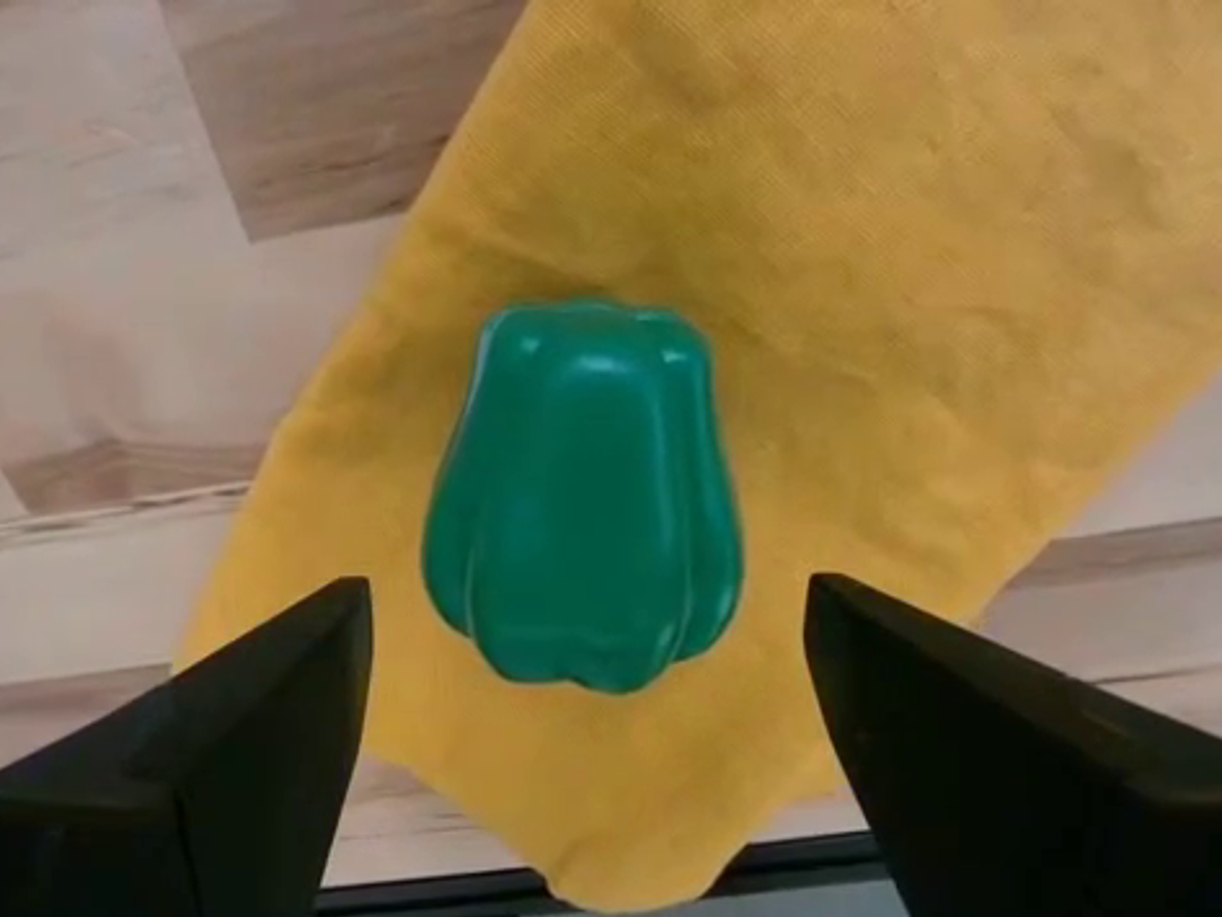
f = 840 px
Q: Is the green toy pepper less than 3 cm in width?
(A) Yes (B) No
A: B
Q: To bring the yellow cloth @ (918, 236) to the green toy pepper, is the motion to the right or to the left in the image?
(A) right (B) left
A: B
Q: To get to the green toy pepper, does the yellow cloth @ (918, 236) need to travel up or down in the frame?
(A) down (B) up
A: A
